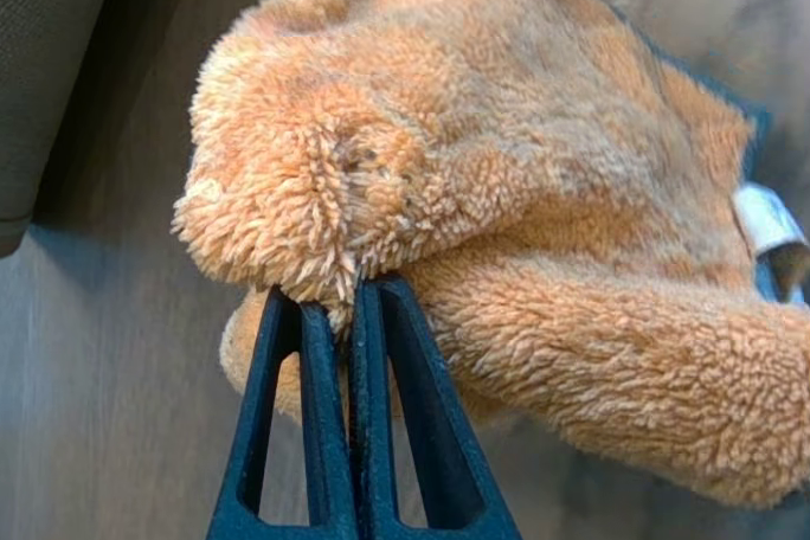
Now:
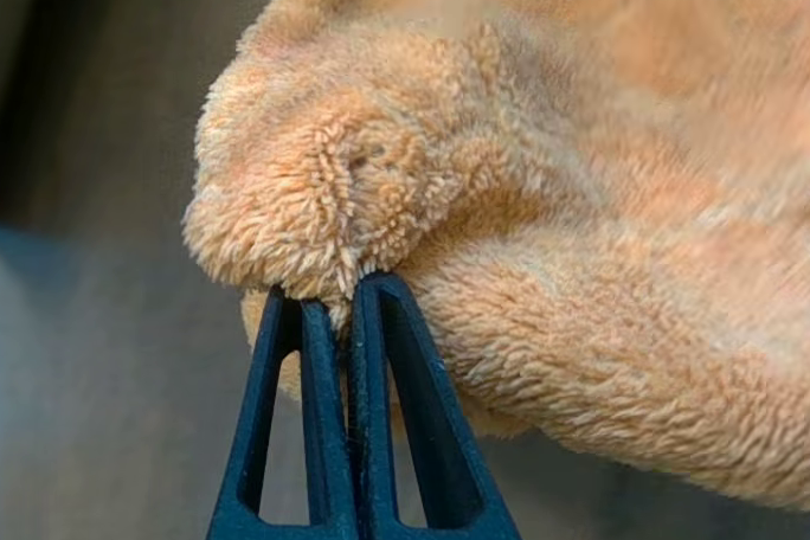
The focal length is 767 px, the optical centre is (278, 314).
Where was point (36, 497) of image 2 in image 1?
[89, 475]
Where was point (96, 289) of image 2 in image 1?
[146, 295]
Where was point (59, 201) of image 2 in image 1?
[113, 216]
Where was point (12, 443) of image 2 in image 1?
[68, 427]
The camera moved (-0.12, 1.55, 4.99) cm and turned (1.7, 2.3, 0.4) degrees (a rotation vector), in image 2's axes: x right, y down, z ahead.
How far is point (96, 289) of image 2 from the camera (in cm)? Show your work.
Match in image 1: (146, 295)
Lens distortion: small
With the camera's turn undone = (146, 295) rotated by (-1.7, -2.3, -0.4) degrees = (114, 319)
Shift in y = 319 - 289 = 30 px
Pixels from centre = 319 - 314 = 5 px
Depth = (focal length * move down - pixels from centre * move ahead) / shift = (767 * 1.55 - 5 * 4.99) / 30 = (1188.85 - 24.95) / 30 = 1163.9 / 30 = 38.8 cm
